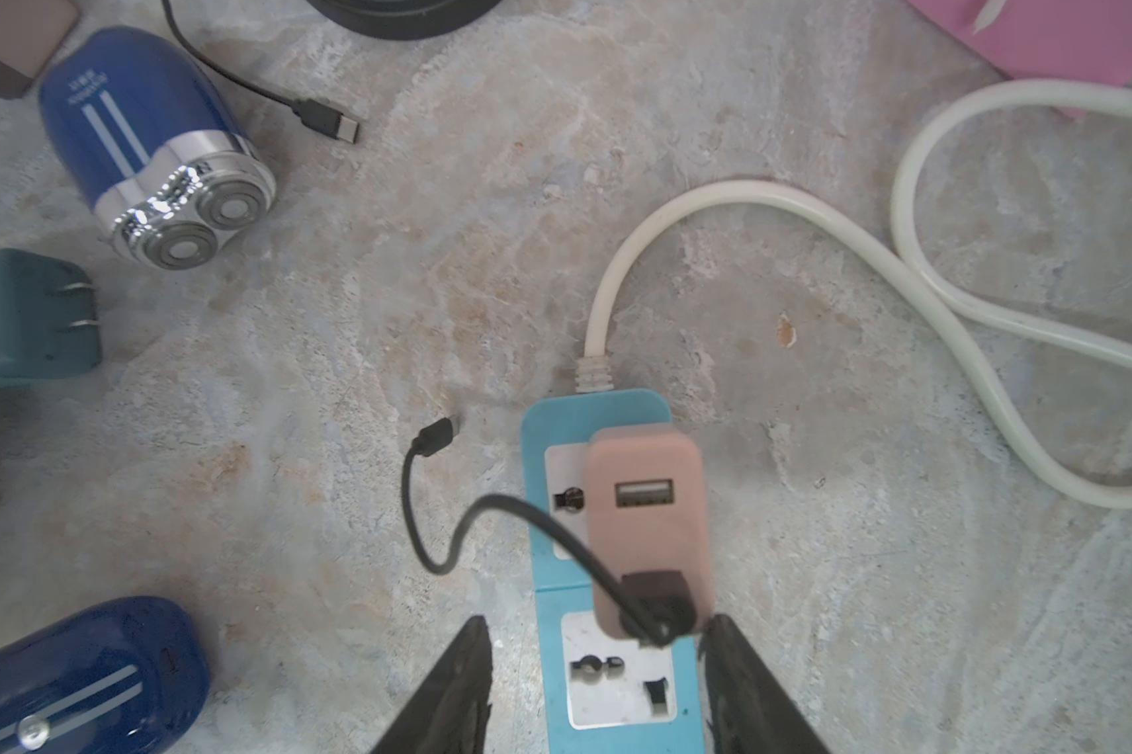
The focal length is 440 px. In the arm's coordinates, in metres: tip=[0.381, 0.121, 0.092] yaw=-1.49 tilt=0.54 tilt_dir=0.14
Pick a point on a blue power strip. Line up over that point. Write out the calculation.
Blue power strip: at (612, 688)
Spot straight below the gripper: (604, 537)
Gap right in the image ~ 0.004 m
Gap up in the image ~ -0.037 m
Image right, in the arm's axes = (cos(yaw), sin(yaw)) = (cos(-1.49), sin(-1.49)) = (0.081, -0.997)
Image up, in the arm's axes = (-sin(yaw), cos(yaw)) = (0.997, 0.081)
Move = gap right * image right + gap up * image up = 0.004 * (0.081, -0.997) + (-0.037) * (0.997, 0.081) = (-0.037, -0.007) m
Target = tip + move = (0.381, 0.121) + (-0.037, -0.007) = (0.344, 0.114) m
Length of the move = sqrt((-0.037)**2 + (-0.007)**2) = 0.038 m
Lined up to begin with (within 0.02 m)? 0.038 >= 0.02, so no
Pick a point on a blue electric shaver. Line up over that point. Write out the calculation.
Blue electric shaver: at (151, 147)
Spot straight below the gripper: (604, 537)
Gap right in the image ~ -0.148 m
Gap up in the image ~ 0.125 m
Image right, in the arm's axes = (cos(yaw), sin(yaw)) = (cos(-1.49), sin(-1.49)) = (0.081, -0.997)
Image up, in the arm's axes = (-sin(yaw), cos(yaw)) = (0.997, 0.081)
Move = gap right * image right + gap up * image up = -0.148 * (0.081, -0.997) + 0.125 * (0.997, 0.081) = (0.113, 0.158) m
Target = tip + move = (0.381, 0.121) + (0.113, 0.158) = (0.494, 0.279) m
Length of the move = sqrt(0.113**2 + 0.158**2) = 0.194 m
Lined up to begin with (within 0.02 m)? 0.194 >= 0.02, so no
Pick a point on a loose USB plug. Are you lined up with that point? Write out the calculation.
Loose USB plug: at (331, 123)
Spot straight below the gripper: (604, 537)
Gap right in the image ~ -0.107 m
Gap up in the image ~ 0.150 m
Image right, in the arm's axes = (cos(yaw), sin(yaw)) = (cos(-1.49), sin(-1.49)) = (0.081, -0.997)
Image up, in the arm's axes = (-sin(yaw), cos(yaw)) = (0.997, 0.081)
Move = gap right * image right + gap up * image up = -0.107 * (0.081, -0.997) + 0.150 * (0.997, 0.081) = (0.141, 0.119) m
Target = tip + move = (0.381, 0.121) + (0.141, 0.119) = (0.522, 0.240) m
Length of the move = sqrt(0.141**2 + 0.119**2) = 0.185 m
Lined up (within 0.02 m)? 0.185 >= 0.02, so no
